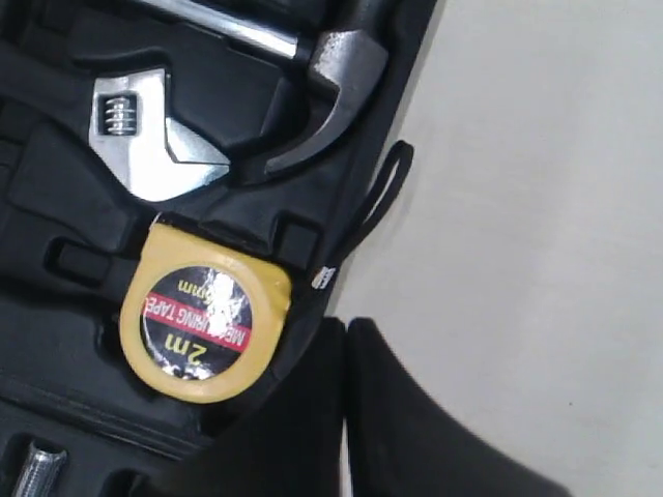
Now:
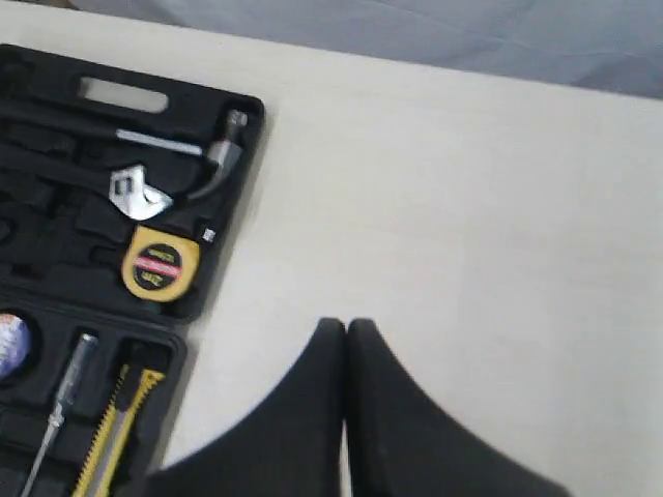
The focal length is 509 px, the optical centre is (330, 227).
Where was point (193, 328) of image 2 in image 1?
hidden
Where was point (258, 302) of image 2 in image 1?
hidden
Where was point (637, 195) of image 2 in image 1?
out of view
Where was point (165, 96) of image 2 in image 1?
out of view
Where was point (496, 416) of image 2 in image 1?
out of view
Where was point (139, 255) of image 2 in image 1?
[155, 291]
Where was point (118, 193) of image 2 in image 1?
[108, 130]
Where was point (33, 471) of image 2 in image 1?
out of view
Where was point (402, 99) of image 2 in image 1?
out of view
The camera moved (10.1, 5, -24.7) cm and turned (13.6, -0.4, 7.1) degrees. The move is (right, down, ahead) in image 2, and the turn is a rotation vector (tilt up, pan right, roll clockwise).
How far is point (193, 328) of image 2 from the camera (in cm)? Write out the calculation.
Match in image 1: hidden, so can't triangulate
Estimated depth ≈ 43.6 cm
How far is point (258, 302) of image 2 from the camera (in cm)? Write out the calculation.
Match in image 1: hidden, so can't triangulate
Estimated depth ≈ 44.3 cm
